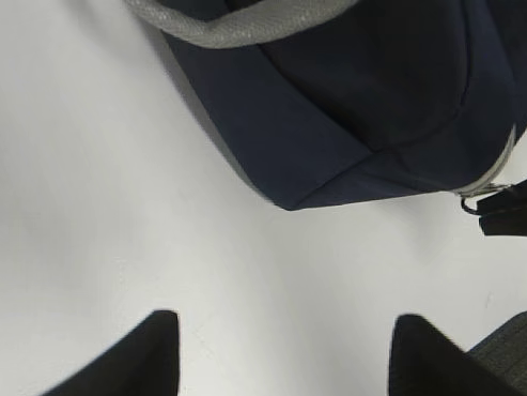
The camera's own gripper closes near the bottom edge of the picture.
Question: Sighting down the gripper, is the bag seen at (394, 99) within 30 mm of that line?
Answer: No

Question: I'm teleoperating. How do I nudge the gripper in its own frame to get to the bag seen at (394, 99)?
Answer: Right by 40 mm, up by 54 mm and forward by 108 mm

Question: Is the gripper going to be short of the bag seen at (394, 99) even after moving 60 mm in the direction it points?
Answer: Yes

